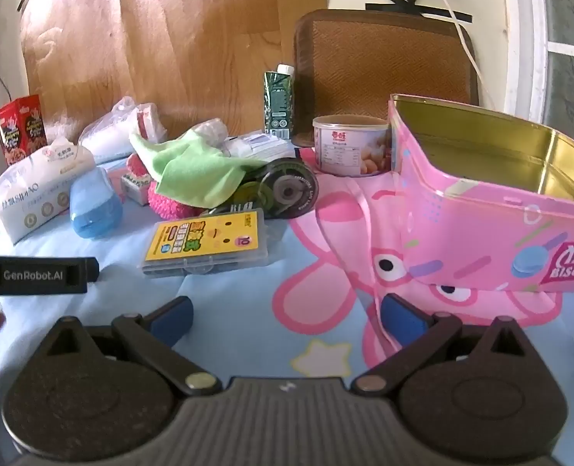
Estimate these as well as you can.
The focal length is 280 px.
**Question:** Please report the distance between the lens and point (282, 126). (in cm)
**Answer:** 46.2

**Question:** What distance separates point (280, 136) from point (394, 180) (cm)?
**Answer:** 26.0

**Question:** Where along the depth axis is point (280, 136), counting from the camera (cm)?
**Answer:** 46.9

**Question:** How much distance separates the camera from point (287, 178) (cm)?
**Answer:** 21.5

**Question:** Which one's further back, point (394, 180) or point (131, 268)?
**Answer:** point (394, 180)

**Question:** how far between point (175, 294) and point (287, 178)
(in cm)
**Answer:** 11.6

**Question:** Point (252, 242) — depth (cm)?
**Answer:** 18.2

**Question:** Depth estimate for point (175, 294), please. (in cm)
**Answer:** 16.3

